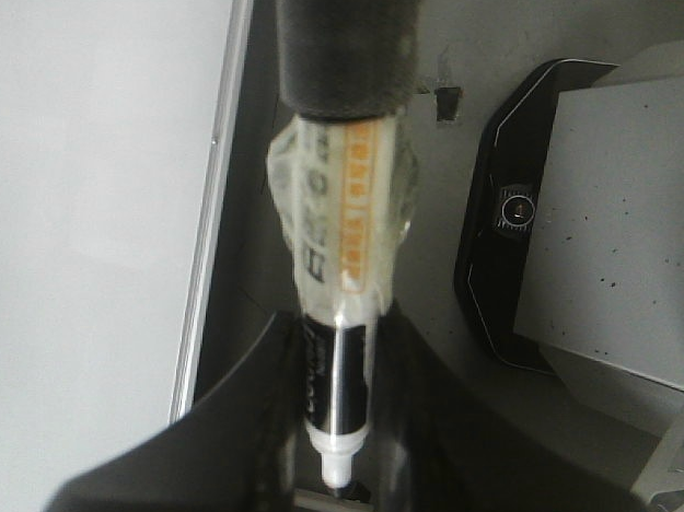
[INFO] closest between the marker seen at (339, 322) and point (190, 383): marker seen at (339, 322)
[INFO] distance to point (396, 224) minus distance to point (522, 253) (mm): -760
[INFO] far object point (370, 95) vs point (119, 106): point (119, 106)
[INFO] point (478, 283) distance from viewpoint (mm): 934
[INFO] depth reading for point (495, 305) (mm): 909
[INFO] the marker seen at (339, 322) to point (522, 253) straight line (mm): 809
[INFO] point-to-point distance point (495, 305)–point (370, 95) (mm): 877
